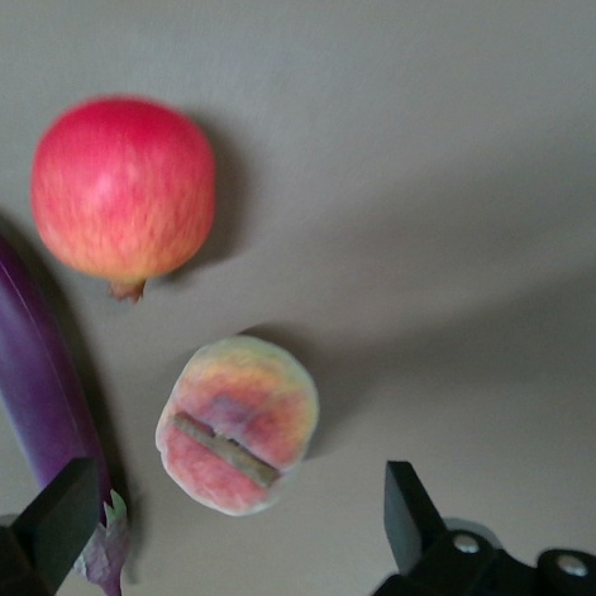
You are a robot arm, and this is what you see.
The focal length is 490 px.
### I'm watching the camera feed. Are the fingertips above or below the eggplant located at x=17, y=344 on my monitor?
below

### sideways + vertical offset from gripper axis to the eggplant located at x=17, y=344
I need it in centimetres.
12 cm left, then 3 cm up

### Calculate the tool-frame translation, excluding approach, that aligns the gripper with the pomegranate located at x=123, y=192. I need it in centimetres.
5 cm left, then 9 cm up

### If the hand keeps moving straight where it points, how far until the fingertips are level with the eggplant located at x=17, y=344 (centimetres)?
8 cm

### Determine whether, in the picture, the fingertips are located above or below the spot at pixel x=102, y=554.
above

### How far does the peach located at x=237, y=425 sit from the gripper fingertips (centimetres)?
4 cm

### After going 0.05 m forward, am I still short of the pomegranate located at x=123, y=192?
no

